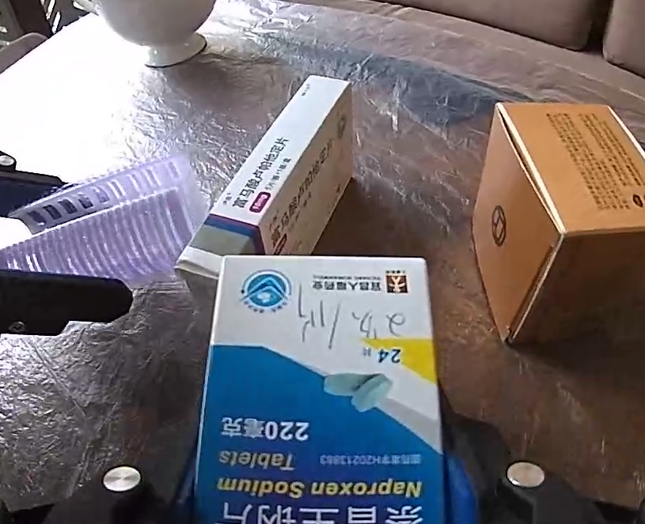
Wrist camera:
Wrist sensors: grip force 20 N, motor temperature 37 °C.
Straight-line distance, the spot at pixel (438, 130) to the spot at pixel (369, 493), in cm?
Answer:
about 18.5 centimeters
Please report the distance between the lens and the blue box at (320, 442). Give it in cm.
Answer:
about 8.1 centimeters
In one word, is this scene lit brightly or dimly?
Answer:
Brightly
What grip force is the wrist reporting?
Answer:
20 N
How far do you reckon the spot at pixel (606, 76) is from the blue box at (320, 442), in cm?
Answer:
about 123.0 centimeters
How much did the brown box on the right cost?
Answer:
The photo can't tell me that.
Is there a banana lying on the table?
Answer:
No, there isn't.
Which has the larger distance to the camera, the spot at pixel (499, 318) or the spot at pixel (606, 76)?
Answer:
the spot at pixel (606, 76)
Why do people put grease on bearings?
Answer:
Grease reduces friction and wear so the bearing's parts move smoothly.
